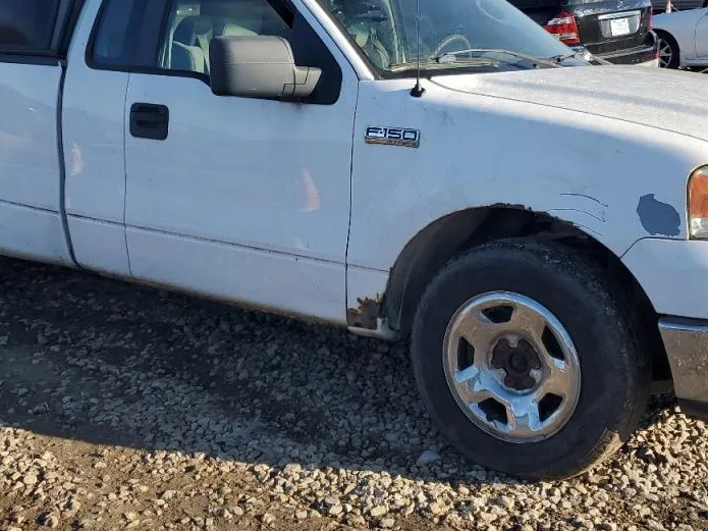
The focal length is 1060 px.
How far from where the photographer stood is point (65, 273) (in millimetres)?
6560

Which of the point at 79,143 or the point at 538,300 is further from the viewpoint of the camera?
the point at 79,143

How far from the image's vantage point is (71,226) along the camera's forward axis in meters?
4.92

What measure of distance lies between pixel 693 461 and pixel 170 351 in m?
2.48

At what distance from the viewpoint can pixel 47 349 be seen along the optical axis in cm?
530

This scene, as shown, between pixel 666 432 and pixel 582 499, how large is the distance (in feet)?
2.21

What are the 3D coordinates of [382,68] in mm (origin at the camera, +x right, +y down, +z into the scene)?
(110, -756, 4036)

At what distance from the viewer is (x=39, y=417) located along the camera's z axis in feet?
14.8

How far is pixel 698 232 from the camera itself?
329 cm

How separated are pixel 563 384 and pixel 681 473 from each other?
64 centimetres

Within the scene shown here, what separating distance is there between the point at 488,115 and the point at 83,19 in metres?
2.17

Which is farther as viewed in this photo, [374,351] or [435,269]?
[374,351]

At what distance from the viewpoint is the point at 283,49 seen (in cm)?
392

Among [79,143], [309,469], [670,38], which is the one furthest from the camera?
[670,38]

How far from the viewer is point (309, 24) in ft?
13.5

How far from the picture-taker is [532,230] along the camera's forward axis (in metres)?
3.97

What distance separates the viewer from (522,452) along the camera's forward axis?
3.74m

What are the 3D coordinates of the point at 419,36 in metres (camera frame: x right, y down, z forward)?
(0.27, -0.94, 4.29)

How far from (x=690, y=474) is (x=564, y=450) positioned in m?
0.55

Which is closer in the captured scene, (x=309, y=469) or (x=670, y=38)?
(x=309, y=469)

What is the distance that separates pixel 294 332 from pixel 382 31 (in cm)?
172

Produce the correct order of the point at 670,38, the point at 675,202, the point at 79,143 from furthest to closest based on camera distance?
1. the point at 670,38
2. the point at 79,143
3. the point at 675,202

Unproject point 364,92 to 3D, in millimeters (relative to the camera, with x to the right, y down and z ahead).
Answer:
(38, -649, 3940)
